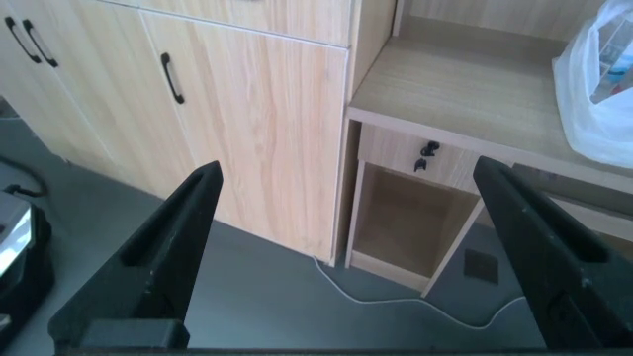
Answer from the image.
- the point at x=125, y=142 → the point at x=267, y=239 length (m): 0.485
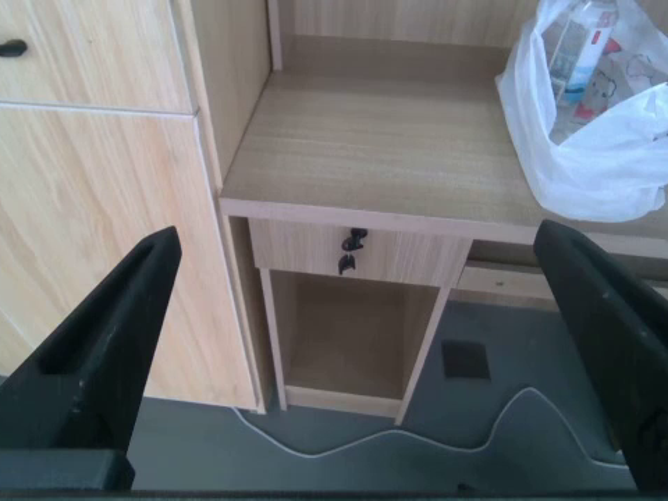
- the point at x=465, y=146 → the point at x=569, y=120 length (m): 0.120
